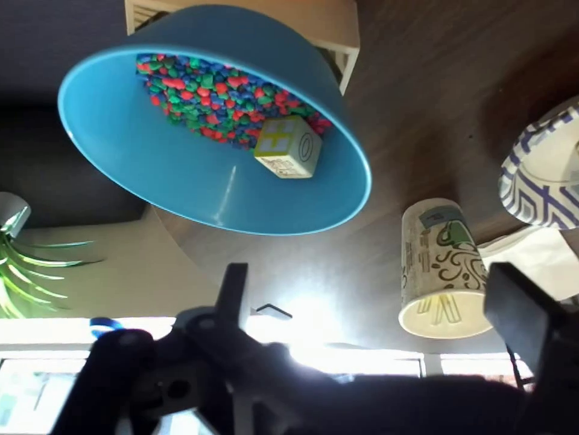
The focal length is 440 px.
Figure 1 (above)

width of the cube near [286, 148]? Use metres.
0.042
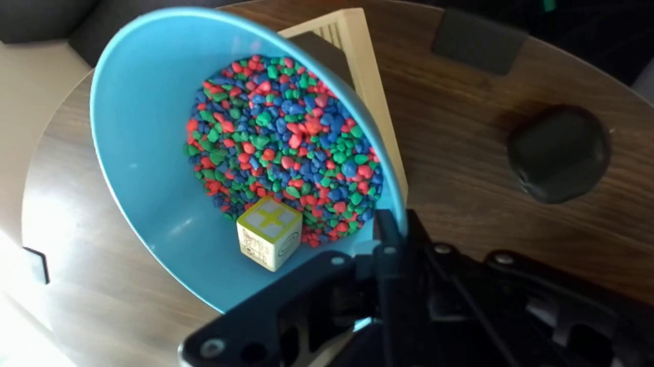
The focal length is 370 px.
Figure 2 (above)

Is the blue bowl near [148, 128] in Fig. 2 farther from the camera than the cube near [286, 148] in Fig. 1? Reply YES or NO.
NO
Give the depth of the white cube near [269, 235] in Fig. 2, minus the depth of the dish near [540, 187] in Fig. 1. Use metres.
-0.186
